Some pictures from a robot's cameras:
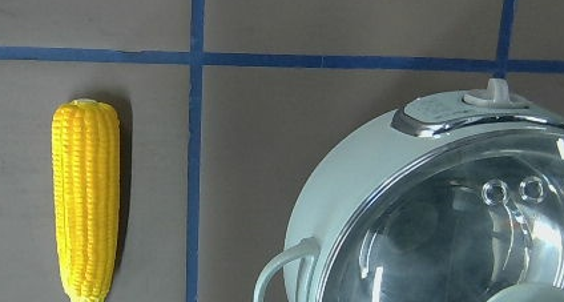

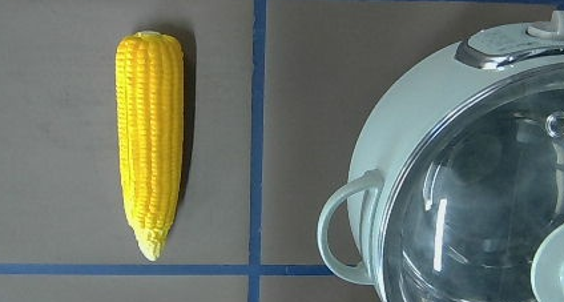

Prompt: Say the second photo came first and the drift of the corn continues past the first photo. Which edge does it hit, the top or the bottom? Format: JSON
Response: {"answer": "the bottom"}

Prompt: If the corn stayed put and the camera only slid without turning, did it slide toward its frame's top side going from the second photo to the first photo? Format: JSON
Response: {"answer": "yes"}

